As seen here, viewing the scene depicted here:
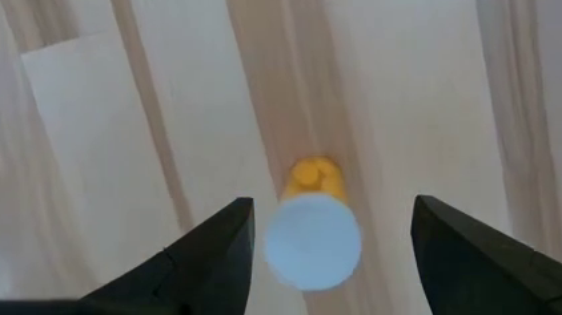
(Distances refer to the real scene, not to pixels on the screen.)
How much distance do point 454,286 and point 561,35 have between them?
0.120 m

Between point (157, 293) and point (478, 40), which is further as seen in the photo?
point (478, 40)

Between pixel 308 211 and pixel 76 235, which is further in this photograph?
pixel 76 235

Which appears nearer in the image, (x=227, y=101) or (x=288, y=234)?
(x=288, y=234)

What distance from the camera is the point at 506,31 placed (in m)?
0.153

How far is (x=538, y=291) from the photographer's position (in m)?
0.060

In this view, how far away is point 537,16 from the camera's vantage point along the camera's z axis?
151 mm

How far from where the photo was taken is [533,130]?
0.528ft

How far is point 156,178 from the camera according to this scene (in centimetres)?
18.2

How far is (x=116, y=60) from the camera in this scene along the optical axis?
17.2cm

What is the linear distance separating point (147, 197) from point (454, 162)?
127mm

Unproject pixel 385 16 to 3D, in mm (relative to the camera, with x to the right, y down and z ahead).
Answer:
(39, -52, 157)

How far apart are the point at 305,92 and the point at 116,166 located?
0.085 m

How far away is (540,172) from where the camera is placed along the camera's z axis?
0.539ft

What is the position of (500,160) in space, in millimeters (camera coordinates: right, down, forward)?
(86, 1, 165)

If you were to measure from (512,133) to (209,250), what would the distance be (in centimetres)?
13.6

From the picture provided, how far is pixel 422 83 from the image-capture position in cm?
16.1

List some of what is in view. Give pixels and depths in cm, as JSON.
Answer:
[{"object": "small orange bottle", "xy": [313, 237], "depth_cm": 11.8}]
